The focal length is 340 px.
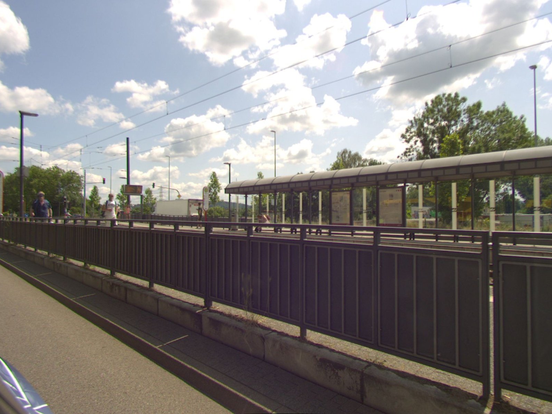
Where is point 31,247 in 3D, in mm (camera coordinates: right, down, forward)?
(-7024, 1139, 10119)

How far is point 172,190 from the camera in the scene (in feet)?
196

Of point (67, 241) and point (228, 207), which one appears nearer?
point (67, 241)

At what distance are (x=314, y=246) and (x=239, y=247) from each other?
381 centimetres

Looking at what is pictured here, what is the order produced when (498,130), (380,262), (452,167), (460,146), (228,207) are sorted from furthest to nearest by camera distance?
(498,130)
(460,146)
(228,207)
(452,167)
(380,262)

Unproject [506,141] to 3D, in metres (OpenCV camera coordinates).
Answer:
(24.74, -6.76, 36.28)

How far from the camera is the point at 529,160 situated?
1062 centimetres

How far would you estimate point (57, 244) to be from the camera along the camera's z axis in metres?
8.24

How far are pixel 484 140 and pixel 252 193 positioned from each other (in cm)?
3607

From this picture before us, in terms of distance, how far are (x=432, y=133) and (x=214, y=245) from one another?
40383mm

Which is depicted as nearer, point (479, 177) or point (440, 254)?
point (440, 254)

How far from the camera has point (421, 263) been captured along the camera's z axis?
10.6 metres

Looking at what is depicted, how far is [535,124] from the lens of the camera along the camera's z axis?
25.3 m

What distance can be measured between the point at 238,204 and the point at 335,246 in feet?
32.9

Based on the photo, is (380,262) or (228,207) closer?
(380,262)

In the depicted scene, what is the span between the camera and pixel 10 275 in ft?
27.2

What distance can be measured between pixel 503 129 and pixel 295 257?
3796 centimetres

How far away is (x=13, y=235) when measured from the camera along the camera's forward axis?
12.0 meters

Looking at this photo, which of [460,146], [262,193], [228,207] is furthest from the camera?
[460,146]

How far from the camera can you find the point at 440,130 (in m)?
41.6

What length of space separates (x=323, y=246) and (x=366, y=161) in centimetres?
5909

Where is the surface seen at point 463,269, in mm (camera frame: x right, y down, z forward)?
(4646, 1518, 8413)

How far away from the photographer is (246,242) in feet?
58.7
